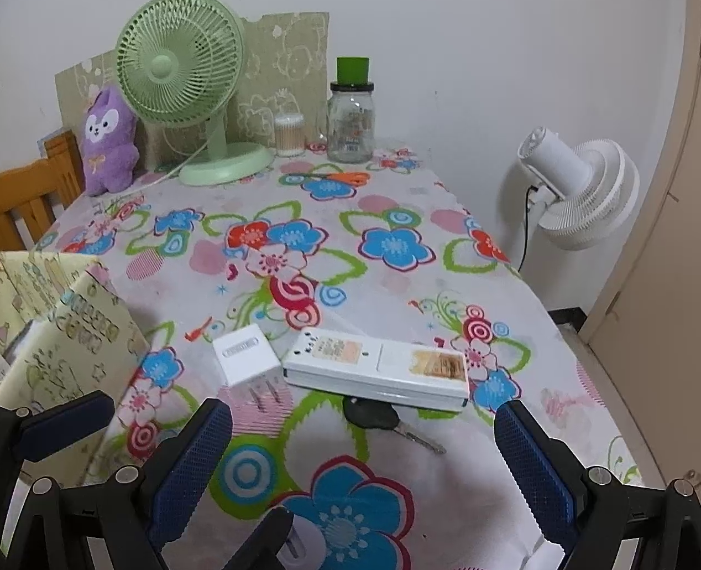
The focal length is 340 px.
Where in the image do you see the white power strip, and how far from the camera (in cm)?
(376, 370), 21.0 cm

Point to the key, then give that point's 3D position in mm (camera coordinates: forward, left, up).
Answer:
(373, 417), at (208, -15, -85)

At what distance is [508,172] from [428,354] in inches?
28.55

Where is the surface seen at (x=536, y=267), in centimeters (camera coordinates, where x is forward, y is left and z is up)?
(99.9, -60.7, 6.7)

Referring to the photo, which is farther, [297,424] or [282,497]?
[297,424]

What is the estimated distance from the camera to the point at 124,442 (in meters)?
0.18

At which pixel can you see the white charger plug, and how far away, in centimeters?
[246, 356], 21.9 centimeters

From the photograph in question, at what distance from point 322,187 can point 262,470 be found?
0.39 m

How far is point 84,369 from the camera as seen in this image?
0.17m

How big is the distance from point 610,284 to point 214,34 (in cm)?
138.5

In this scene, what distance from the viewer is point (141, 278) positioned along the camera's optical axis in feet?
1.06

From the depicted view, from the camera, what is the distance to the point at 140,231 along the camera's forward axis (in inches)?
15.84

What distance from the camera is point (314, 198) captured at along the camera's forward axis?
1.489 feet

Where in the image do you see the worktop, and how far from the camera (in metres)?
(398, 284), 0.315 metres

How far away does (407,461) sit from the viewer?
7.36 inches

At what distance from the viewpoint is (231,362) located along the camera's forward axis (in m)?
0.22

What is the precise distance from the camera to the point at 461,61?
581mm

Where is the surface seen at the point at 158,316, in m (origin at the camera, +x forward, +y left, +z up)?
(0.280, 0.178, -0.026)

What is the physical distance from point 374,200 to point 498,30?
0.53 m

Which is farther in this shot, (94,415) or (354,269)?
(354,269)

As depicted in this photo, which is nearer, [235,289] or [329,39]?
[235,289]
